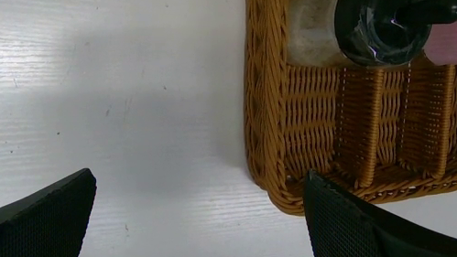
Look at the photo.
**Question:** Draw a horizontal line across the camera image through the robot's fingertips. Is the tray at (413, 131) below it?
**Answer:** no

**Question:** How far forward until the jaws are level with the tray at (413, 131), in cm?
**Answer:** 15.7

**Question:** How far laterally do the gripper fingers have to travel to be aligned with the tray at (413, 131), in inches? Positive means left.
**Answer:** -8.4

